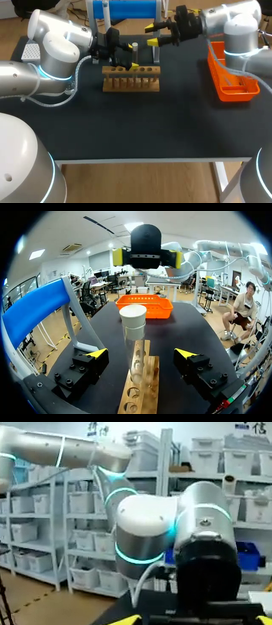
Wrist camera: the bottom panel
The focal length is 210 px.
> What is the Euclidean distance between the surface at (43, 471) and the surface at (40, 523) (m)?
1.08 meters.
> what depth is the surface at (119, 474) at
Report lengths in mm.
673 millimeters.
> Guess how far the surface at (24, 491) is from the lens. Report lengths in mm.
3323 millimeters.
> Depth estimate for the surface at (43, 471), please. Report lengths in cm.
254 centimeters.
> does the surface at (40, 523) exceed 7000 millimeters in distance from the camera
No.
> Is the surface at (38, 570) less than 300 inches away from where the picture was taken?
Yes.
